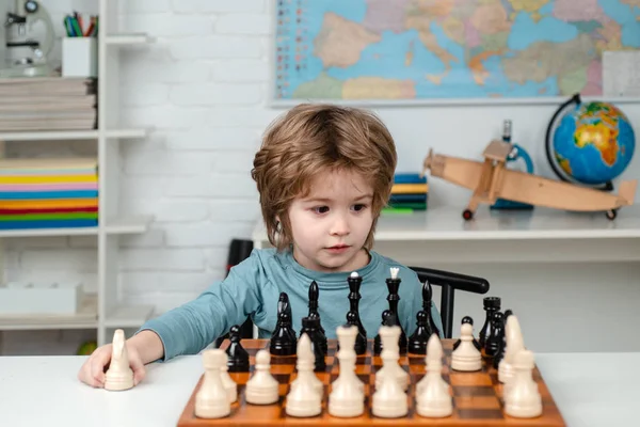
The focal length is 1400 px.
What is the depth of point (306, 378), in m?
1.346
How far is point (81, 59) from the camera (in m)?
2.927
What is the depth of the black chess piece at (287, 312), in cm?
159.2
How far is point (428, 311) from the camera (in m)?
1.656
